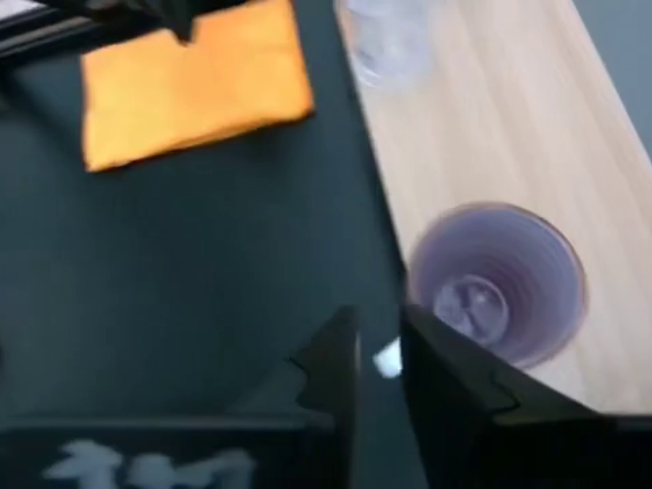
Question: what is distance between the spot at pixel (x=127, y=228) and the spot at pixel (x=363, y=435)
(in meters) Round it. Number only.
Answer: 0.37

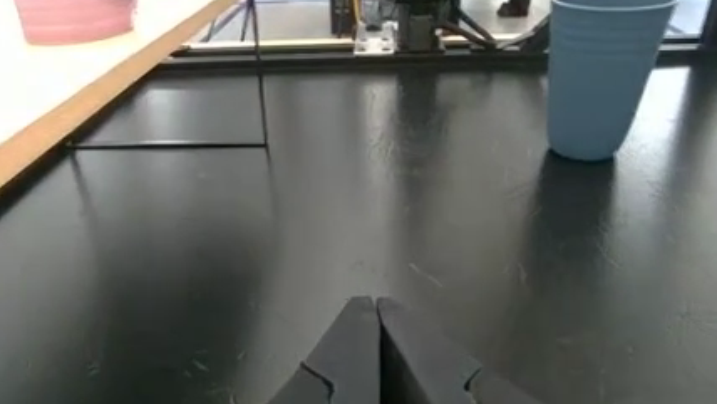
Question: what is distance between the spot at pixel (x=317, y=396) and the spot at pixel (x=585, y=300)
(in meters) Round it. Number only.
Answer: 0.28

